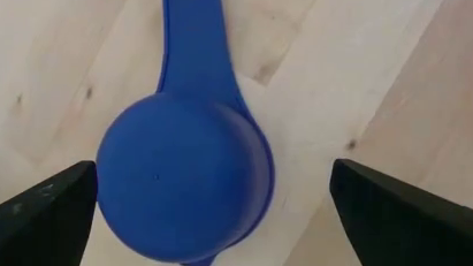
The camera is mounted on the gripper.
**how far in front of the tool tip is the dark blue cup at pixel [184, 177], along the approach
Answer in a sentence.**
The gripper's remaining advance to be level with the dark blue cup at pixel [184, 177] is 3 centimetres.

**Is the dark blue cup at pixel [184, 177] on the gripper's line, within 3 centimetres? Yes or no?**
Yes

